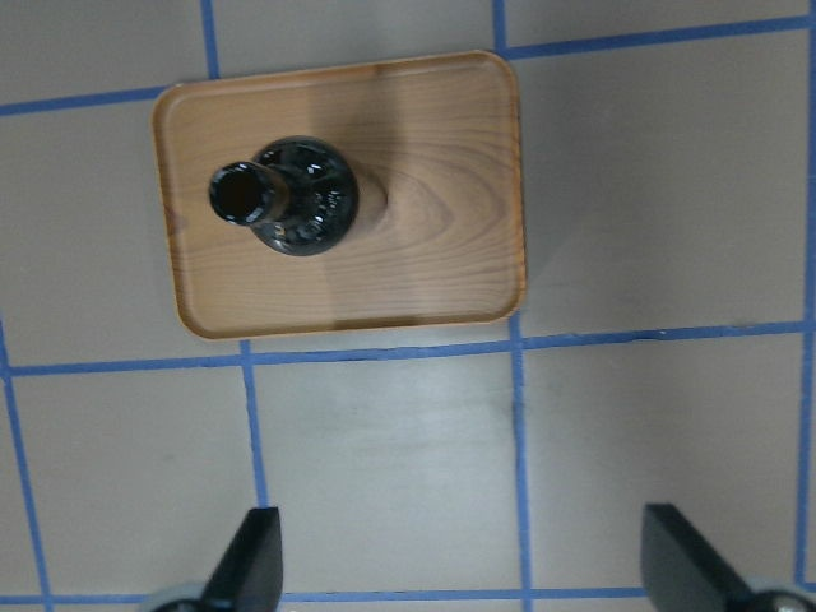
To center on the bottle, the arm must translate left.
Looking through the camera, the bottle is about 34.9 cm away.
The approach-axis offset between the TCP and the tray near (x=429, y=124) is 35.5 cm.
